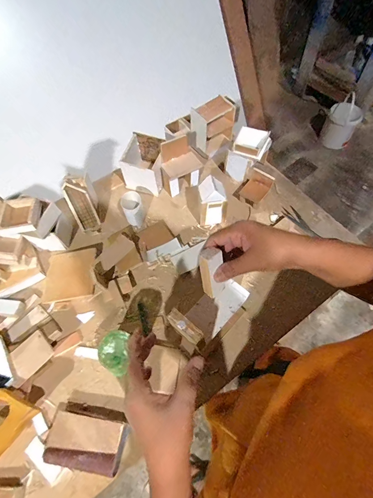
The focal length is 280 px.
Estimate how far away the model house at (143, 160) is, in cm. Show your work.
Opposite edges: (139, 132), (139, 190)
Physical size ≈ 13.2 cm
Apparent size = 190 − 132 = 58 px
Distance from the camera = focal length × physical size ÷ apparent size = 280 × 13.2 ÷ 58 = 63.7 cm
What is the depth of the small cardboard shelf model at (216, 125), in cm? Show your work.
Opposite edges: (211, 99), (211, 157)
Physical size ≈ 13.6 cm
Apparent size = 157 − 99 = 58 px
Distance from the camera = focal length × physical size ÷ apparent size = 280 × 13.6 ÷ 58 = 65.7 cm
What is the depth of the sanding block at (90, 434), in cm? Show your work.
Opposite edges: (49, 429), (124, 448)
Physical size ≈ 11.4 cm
Apparent size = √((124 − 49)² + (448 − 429)²) = 77 px
Distance from the camera = focal length × physical size ÷ apparent size = 280 × 11.4 ÷ 77 = 41.5 cm
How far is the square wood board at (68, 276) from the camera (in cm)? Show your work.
Opposite edges: (68, 251), (68, 301)
Physical size ≈ 9.7 cm
Apparent size = 301 − 251 = 50 px
Distance from the camera = focal length × physical size ÷ apparent size = 280 × 9.7 ÷ 50 = 54.3 cm
